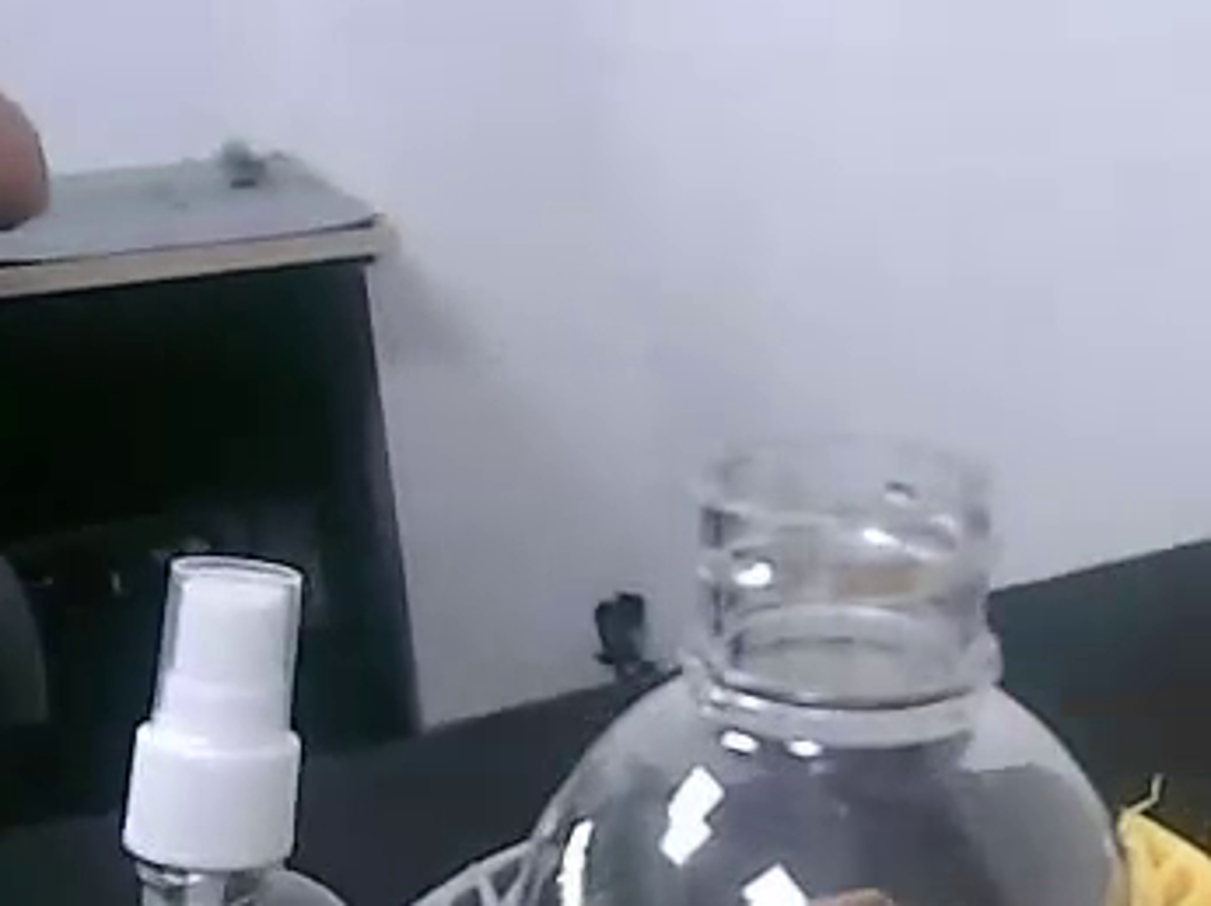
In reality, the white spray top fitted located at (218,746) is 0.02 metres wide.
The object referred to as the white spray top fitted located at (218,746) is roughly 0.05 metres long.
